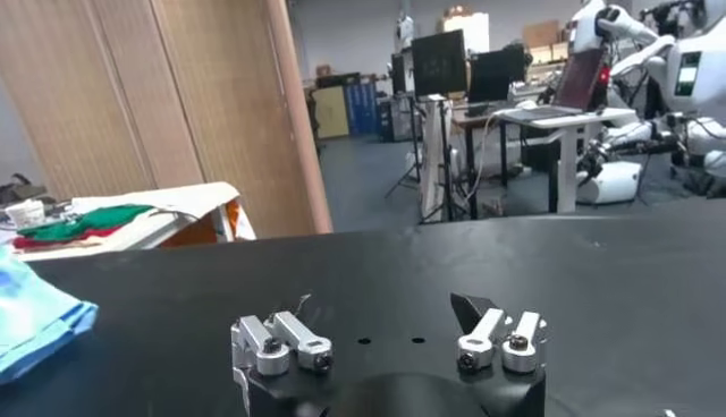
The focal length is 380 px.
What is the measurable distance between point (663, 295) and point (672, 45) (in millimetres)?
1756

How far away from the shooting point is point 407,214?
10.242ft

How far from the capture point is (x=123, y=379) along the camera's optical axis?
39.7 cm

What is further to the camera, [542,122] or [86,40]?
[86,40]

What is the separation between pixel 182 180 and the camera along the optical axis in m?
2.038

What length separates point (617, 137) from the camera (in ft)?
5.724

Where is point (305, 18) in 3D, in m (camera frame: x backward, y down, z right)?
(-6.645, -3.506, -1.056)

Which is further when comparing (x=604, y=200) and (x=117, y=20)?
(x=604, y=200)

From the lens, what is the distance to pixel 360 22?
6.962 m

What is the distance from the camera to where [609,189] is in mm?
2560

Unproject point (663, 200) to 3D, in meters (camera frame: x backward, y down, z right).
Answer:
(-2.549, -0.098, 2.063)

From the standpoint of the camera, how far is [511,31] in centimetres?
641.4

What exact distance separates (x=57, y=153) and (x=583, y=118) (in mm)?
2590

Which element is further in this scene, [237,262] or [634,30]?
[634,30]

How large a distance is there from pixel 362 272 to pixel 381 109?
249.90 inches

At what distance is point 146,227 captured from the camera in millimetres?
955

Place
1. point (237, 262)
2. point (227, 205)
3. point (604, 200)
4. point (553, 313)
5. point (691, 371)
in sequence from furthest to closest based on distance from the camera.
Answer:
point (604, 200)
point (227, 205)
point (237, 262)
point (553, 313)
point (691, 371)

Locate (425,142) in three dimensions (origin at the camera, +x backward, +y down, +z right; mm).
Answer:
(-2873, -555, 473)

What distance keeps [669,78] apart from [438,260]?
66.22 inches

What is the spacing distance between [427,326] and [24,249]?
998mm

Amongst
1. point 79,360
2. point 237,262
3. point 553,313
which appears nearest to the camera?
point 553,313

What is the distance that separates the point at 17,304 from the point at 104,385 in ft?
0.484

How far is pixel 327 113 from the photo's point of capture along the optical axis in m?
6.943
